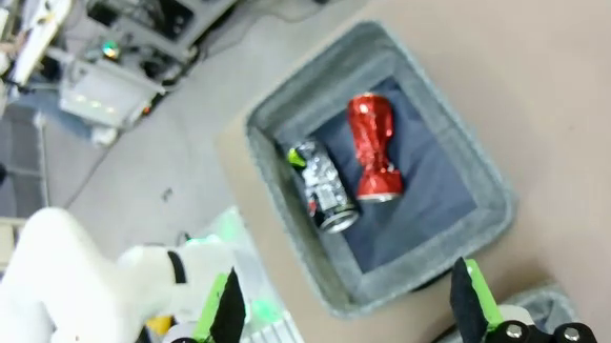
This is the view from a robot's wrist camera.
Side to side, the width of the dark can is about 47 mm.
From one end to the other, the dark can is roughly 121 mm.
